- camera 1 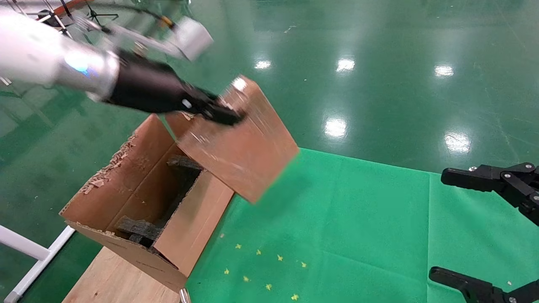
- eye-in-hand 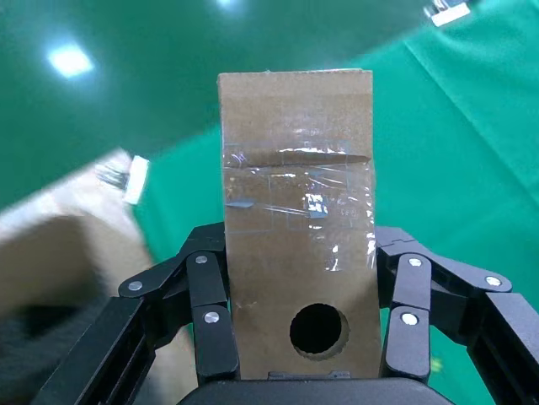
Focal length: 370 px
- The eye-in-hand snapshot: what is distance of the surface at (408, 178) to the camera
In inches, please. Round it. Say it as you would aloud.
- Twenty-two inches
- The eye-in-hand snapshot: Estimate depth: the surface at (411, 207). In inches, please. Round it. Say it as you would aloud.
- Twenty-one inches
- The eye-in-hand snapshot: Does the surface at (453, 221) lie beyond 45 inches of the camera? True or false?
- False
